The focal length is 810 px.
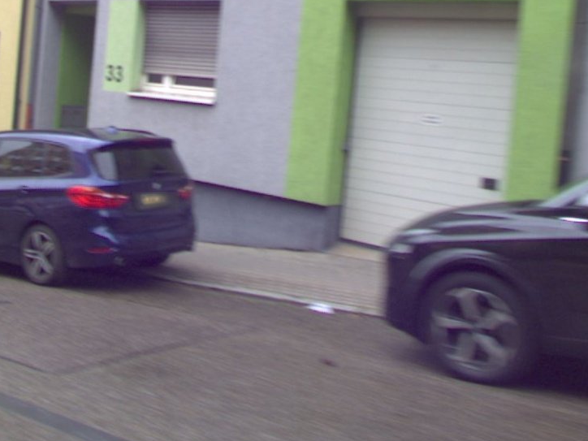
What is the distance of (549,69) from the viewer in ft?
27.0

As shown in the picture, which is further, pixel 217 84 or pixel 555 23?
pixel 217 84

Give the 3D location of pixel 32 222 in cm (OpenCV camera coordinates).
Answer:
(-280, 3, 849)

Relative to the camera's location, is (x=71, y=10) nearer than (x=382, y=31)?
No

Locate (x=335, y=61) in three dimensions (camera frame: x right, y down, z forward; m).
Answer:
(0.50, -1.85, 9.65)

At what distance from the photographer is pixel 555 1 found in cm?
812

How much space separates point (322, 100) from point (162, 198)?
2.49 meters

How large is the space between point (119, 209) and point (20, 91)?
20.0 feet

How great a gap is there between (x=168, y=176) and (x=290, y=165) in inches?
80.0

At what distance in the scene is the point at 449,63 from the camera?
9.21 metres

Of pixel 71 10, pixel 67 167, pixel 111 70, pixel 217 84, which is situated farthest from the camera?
pixel 71 10

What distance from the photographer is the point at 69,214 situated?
26.0ft

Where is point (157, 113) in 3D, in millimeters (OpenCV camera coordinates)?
(-1951, -1480, 11426)

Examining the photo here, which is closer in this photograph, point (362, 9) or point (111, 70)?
point (362, 9)

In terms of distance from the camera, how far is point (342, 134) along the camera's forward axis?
9.91 m

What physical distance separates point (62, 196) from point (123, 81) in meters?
4.13

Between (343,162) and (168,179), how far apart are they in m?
2.45

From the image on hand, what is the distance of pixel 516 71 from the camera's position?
8.80 metres

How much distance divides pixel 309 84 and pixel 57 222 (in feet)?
11.8

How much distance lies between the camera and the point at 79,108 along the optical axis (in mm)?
13752

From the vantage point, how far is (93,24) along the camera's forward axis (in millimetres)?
13523

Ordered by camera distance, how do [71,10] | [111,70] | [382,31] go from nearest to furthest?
[382,31] < [111,70] < [71,10]

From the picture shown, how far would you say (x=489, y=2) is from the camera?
347 inches
